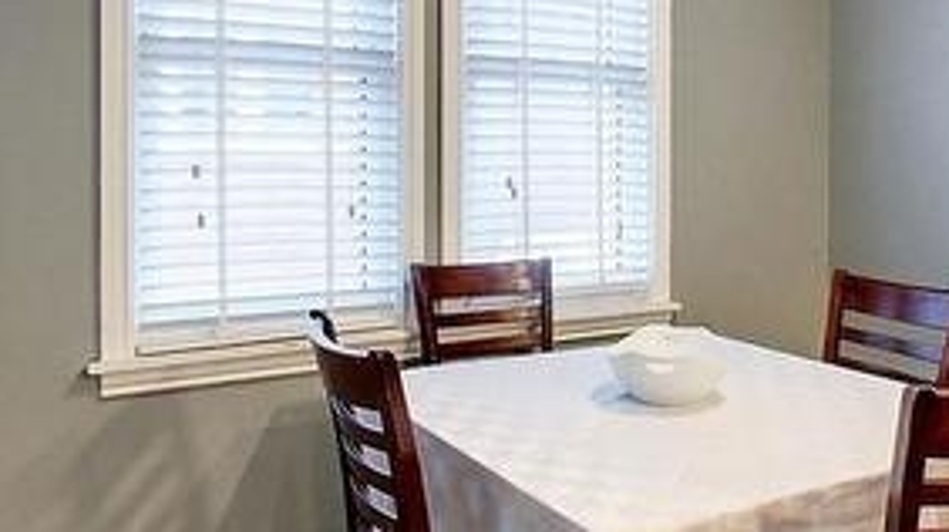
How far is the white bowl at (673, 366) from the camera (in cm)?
181.2
